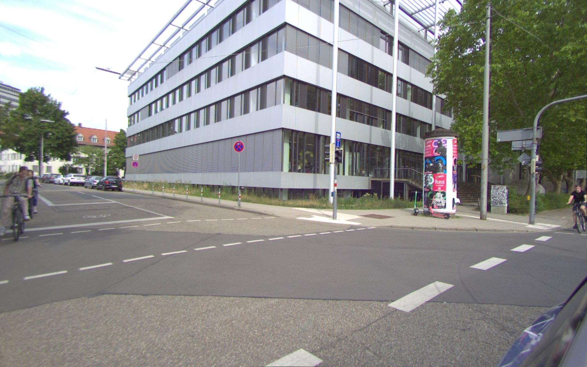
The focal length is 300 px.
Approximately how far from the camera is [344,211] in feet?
49.5

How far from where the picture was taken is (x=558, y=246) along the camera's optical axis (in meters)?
8.05

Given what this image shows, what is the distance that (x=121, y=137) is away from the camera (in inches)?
2950

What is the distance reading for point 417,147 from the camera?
3510 cm

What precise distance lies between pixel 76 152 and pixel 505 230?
3686 inches

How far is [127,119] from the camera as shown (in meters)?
58.1

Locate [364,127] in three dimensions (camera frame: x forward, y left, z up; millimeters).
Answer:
(28383, -7033, 4707)

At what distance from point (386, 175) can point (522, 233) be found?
2277 centimetres

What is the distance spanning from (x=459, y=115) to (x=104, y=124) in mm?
44219

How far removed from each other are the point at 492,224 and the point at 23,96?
272 ft

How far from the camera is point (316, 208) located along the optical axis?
646 inches

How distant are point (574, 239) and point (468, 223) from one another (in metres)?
3.27

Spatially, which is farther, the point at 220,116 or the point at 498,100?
the point at 220,116

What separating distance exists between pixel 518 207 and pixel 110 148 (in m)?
85.5

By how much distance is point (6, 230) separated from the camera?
7.79 meters

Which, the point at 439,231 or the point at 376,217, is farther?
the point at 376,217

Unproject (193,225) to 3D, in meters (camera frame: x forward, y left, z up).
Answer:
(9.56, 3.01, -1.38)

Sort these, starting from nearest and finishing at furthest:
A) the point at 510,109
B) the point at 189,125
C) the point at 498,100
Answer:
1. the point at 498,100
2. the point at 510,109
3. the point at 189,125

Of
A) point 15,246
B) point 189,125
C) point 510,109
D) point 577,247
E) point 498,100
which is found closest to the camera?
point 15,246

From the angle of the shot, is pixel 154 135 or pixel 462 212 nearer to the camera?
pixel 462 212

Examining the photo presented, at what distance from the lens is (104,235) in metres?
7.71

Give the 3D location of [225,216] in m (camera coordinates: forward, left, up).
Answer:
(12.73, 2.67, -1.45)

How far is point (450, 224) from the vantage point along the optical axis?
11640mm
